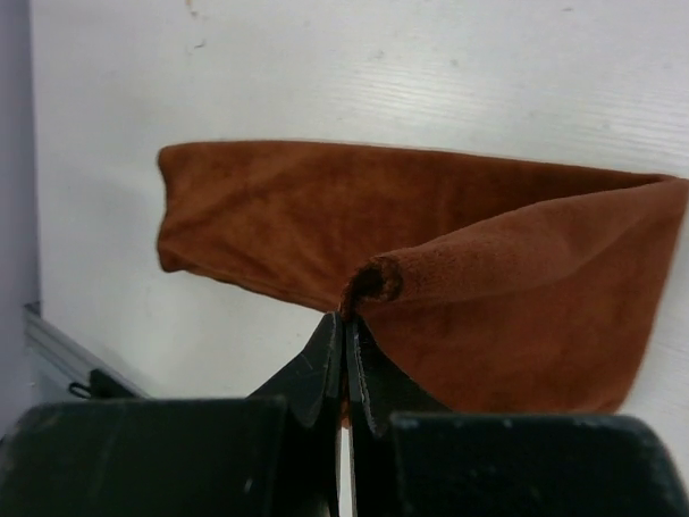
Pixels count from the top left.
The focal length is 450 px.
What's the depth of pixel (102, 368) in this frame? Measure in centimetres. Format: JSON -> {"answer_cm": 62.4}
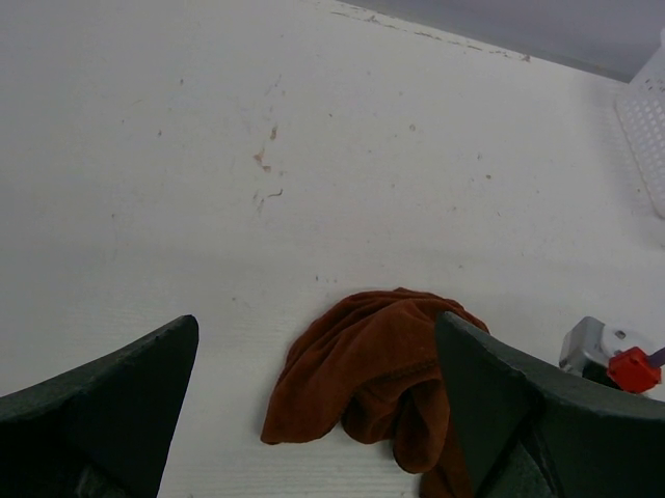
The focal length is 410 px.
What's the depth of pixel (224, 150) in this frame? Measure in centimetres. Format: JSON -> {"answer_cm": 38.9}
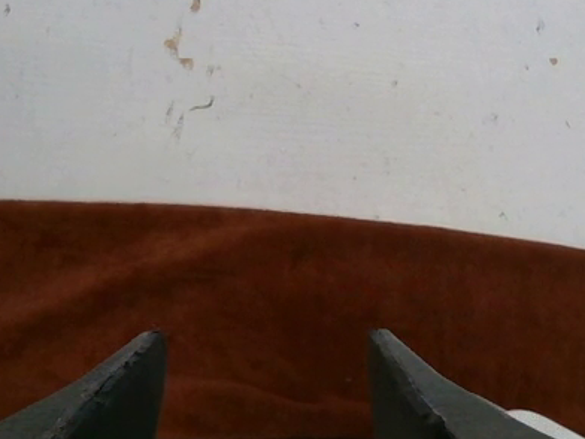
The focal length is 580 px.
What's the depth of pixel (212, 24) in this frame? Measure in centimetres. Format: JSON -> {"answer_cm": 36.1}
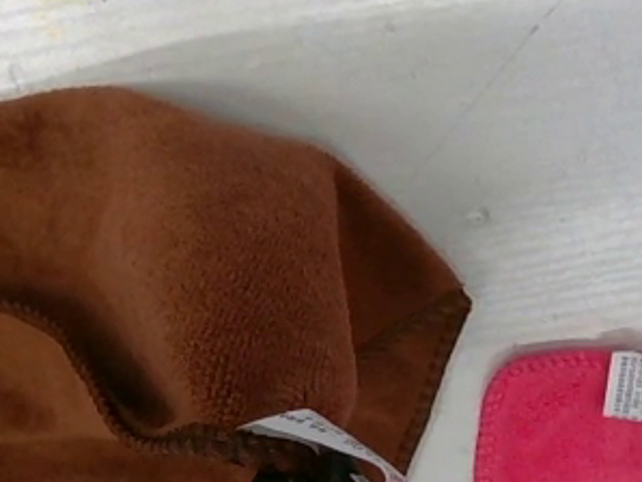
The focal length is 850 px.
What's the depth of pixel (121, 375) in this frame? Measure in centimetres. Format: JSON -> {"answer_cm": 22.7}
